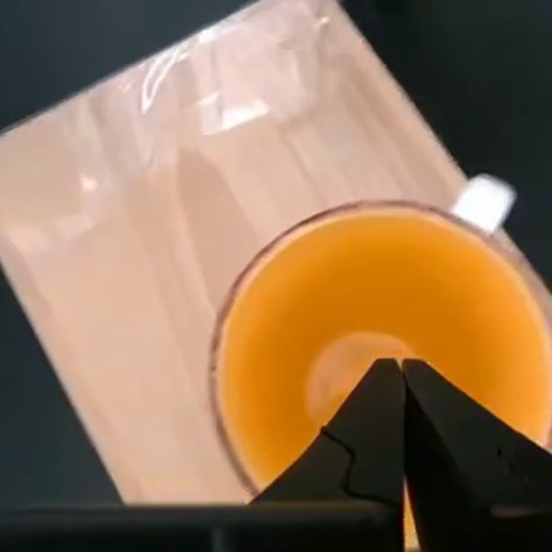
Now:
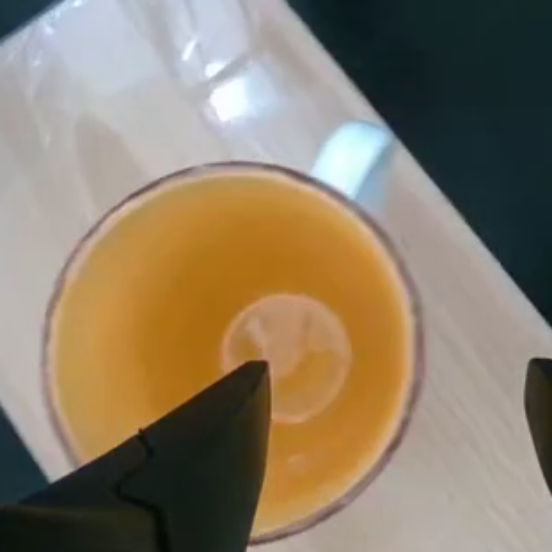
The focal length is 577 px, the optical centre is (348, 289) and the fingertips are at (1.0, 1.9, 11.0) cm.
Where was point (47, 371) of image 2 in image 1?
[214, 376]
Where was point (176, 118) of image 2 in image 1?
[274, 160]
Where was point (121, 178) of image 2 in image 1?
[221, 215]
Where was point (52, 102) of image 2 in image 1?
[159, 135]
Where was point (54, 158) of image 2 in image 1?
[156, 190]
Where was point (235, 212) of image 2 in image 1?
[371, 247]
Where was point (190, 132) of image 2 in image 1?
[286, 174]
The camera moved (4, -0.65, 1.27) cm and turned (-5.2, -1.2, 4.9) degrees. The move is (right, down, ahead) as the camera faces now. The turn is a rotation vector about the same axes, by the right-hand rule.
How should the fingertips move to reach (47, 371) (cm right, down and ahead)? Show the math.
Match in image 1: (214, 376)
Lens distortion: small
Without the rotation = (214, 376) rotated by (5.2, 1.2, -4.9) degrees = (234, 333)
Shift in x = 234 − 47 = 187 px
Pixels from centre = 234 − 348 = -114 px
Depth = (focal length × move right − pixels from centre × move ahead) / shift = (577 × 4 − (-114) × 1.27) / 187 = (2308 − (-144.78)) / 187 = 2452.78 / 187 = 13.1 cm
Right of the camera = (x − centre x) × depth / focal length = (47 − 348) × 13.1 / 577 = -6.8 cm
Down from the camera = (y − centre y) × depth / focal length = (371 − 289) × 13.1 / 577 = 1.9 cm
From the fingertips = (right, down, depth) − fingertips = (-6.8, 1.9, 13.1) − (1.0, 1.9, 11.0) = (-7.8, 0.0, 2.1) cm
If I closed now, would that point be between the fingertips? no
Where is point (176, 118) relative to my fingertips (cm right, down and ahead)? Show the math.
Match in image 1: (274, 160)
Lens distortion: small
Without the rotation = (274, 160) rotated by (5.2, 1.2, -4.9) degrees = (271, 111)
Shift in x = 271 − 176 = 95 px
Pixels from centre = 271 − 348 = -77 px
Depth = (focal length × move right − pixels from centre × move ahead) / shift = (577 × 4 − (-77) × 1.27) / 95 = (2308 − (-97.79)) / 95 = 2405.79 / 95 = 25.3 cm
Right of the camera = (x − centre x) × depth / focal length = (176 − 348) × 25.3 / 577 = -7.5 cm
Down from the camera = (y − centre y) × depth / focal length = (118 − 289) × 25.3 / 577 = -7.5 cm
From the fingertips = (right, down, depth) − fingertips = (-7.5, -7.5, 25.3) − (1.0, 1.9, 11.0) = (-8.5, -9.4, 14.3) cm
If I closed now, would that point be between the fingertips? no
